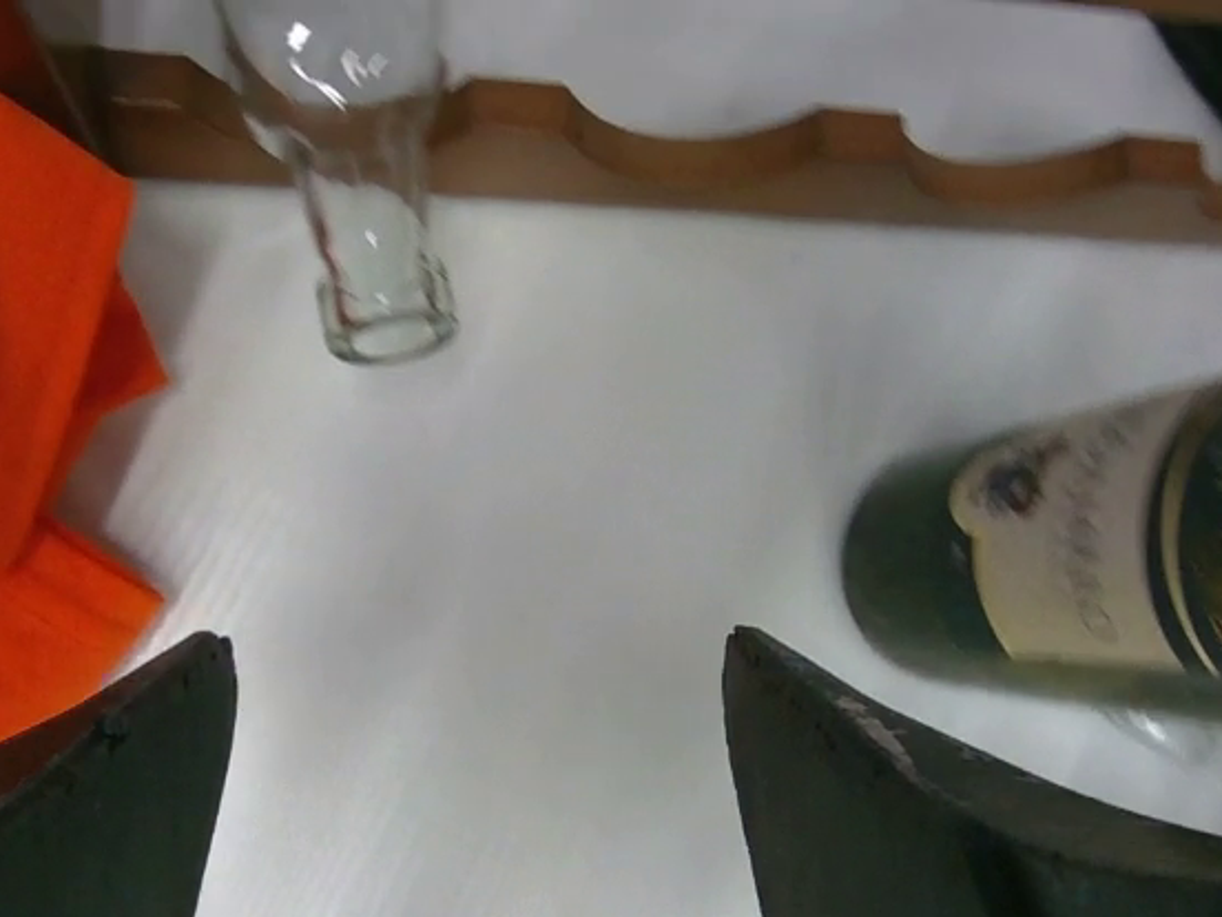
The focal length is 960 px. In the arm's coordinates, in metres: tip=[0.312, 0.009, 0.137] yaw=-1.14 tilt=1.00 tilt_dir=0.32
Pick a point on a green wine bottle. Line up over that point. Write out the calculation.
Green wine bottle: pixel (1141, 554)
Spot straight below the gripper: (405, 646)
Error right in the picture ≈ 0.131 m
Error up in the picture ≈ 0.018 m
Picture right, in the arm's axes = (cos(yaw), sin(yaw)) = (cos(-1.14), sin(-1.14)) = (0.418, -0.909)
Picture up, in the arm's axes = (-sin(yaw), cos(yaw)) = (0.909, 0.418)
Move = error right * picture right + error up * picture up = 0.131 * (0.418, -0.909) + 0.018 * (0.909, 0.418) = (0.071, -0.112) m
Target = tip + move = (0.312, 0.009) + (0.071, -0.112) = (0.383, -0.103) m
Length of the move = sqrt(0.071^2 + (-0.112)^2) = 0.133 m
Lined up before the move (within 0.02 m)? 0.133 >= 0.02, so no
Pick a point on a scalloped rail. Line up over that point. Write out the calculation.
Scalloped rail: pixel (835, 167)
Spot straight below the gripper: (405, 646)
Error right in the picture ≈ 0.115 m
Error up in the picture ≈ 0.132 m
Picture right, in the arm's axes = (cos(yaw), sin(yaw)) = (cos(-1.14), sin(-1.14)) = (0.418, -0.909)
Picture up, in the arm's axes = (-sin(yaw), cos(yaw)) = (0.909, 0.418)
Move = error right * picture right + error up * picture up = 0.115 * (0.418, -0.909) + 0.132 * (0.909, 0.418) = (0.168, -0.049) m
Target = tip + move = (0.312, 0.009) + (0.168, -0.049) = (0.480, -0.040) m
Length of the move = sqrt(0.168^2 + (-0.049)^2) = 0.175 m
Lined up before the move (within 0.02 m)? 0.175 >= 0.02, so no
